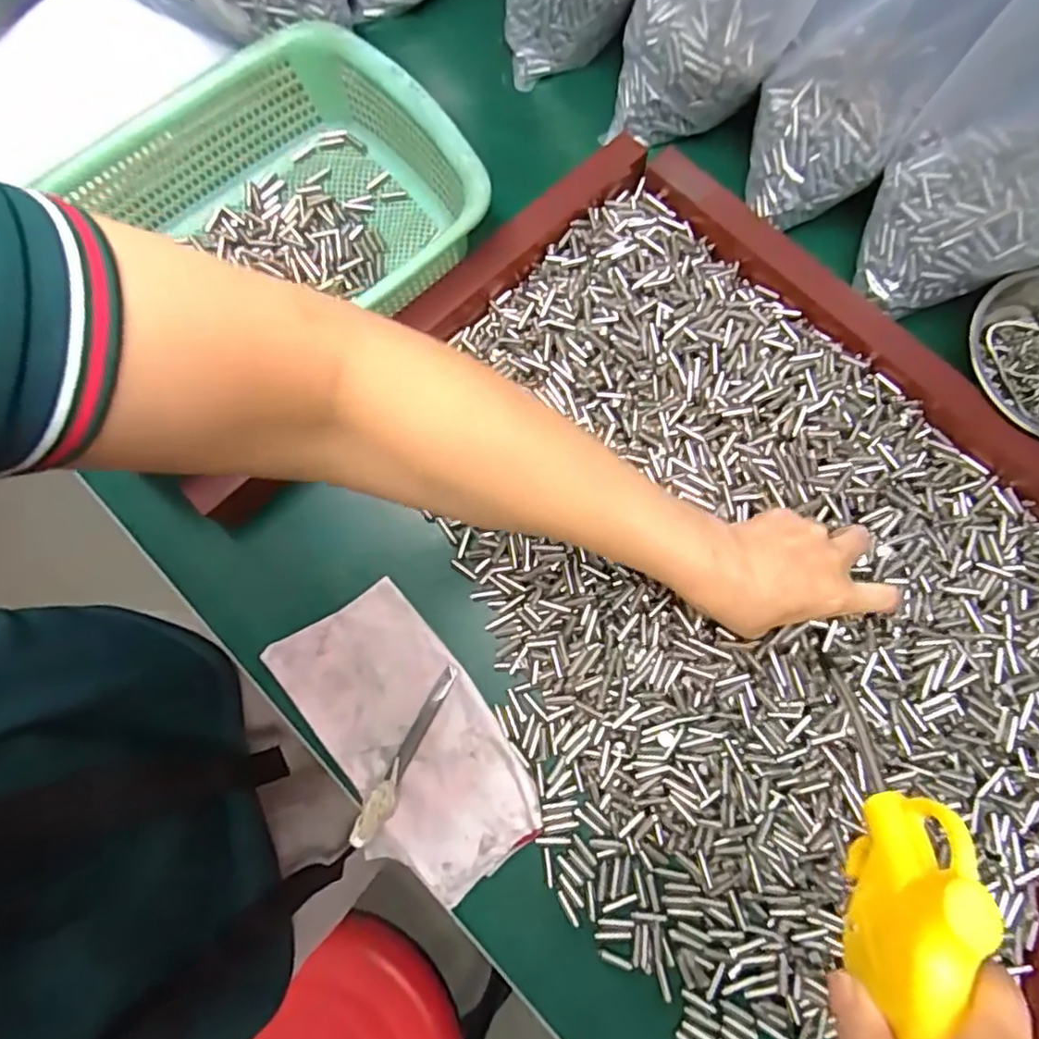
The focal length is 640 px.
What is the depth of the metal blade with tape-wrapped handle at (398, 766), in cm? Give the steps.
Edge pixels: (449, 666), (357, 849)
Real size ≈ 12.6 cm
Size in pixels = √((449 − 357)² + (849 − 666)²) = 205 px
Distance = focal length × real size / size in pixels = 640 × 12.6 / 205 = 39.3 cm
